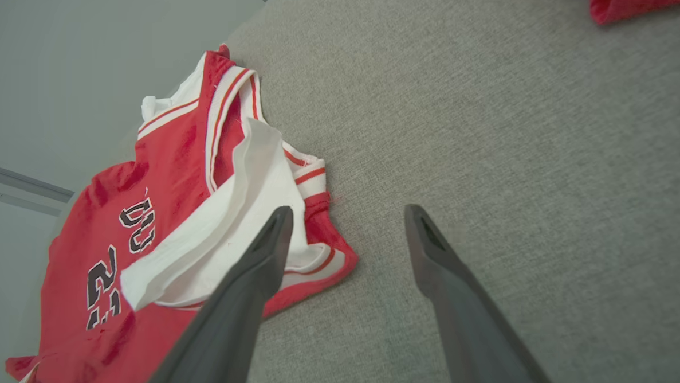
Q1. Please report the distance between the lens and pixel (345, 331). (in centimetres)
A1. I'd estimate 14 centimetres.

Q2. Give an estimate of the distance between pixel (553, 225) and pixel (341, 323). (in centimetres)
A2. Looks like 10 centimetres.

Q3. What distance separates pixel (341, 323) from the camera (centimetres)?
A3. Around 14 centimetres.

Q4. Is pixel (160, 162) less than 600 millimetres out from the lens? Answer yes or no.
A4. yes

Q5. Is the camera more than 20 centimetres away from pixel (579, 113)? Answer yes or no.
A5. no

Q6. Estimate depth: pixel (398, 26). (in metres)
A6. Somewhere near 0.19 metres.

